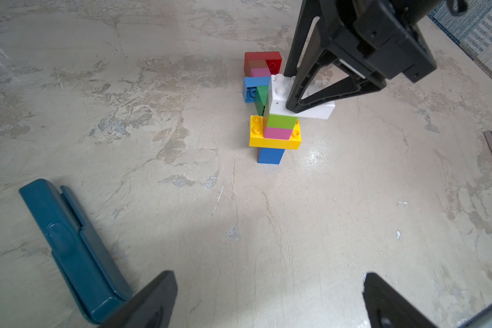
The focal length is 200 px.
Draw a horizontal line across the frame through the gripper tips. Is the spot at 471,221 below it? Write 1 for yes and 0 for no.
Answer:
0.
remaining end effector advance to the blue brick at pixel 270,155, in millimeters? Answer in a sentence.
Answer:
Only counting the approach direction, the blue brick at pixel 270,155 is forward of the fingertip plane by 183 millimeters.
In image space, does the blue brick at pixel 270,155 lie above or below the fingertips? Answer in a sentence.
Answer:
In the photo, the blue brick at pixel 270,155 is above the fingertips.
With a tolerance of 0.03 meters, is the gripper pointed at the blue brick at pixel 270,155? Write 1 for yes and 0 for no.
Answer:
1
